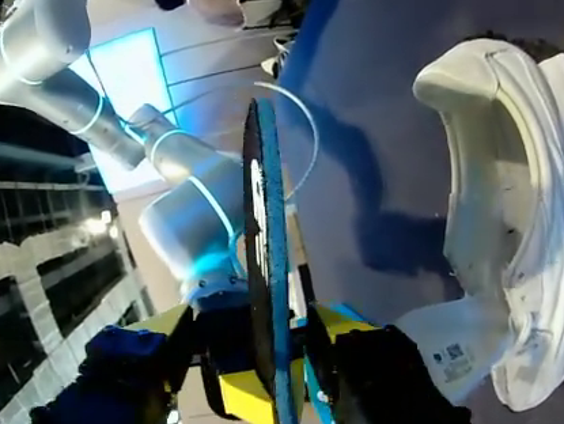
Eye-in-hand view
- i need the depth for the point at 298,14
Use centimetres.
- About 181.0 cm.
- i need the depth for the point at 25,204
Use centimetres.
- About 357.8 cm.
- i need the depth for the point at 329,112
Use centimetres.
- About 52.5 cm.
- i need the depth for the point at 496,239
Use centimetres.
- About 16.3 cm.
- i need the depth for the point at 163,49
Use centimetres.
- About 163.9 cm.
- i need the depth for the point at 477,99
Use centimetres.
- About 11.4 cm.
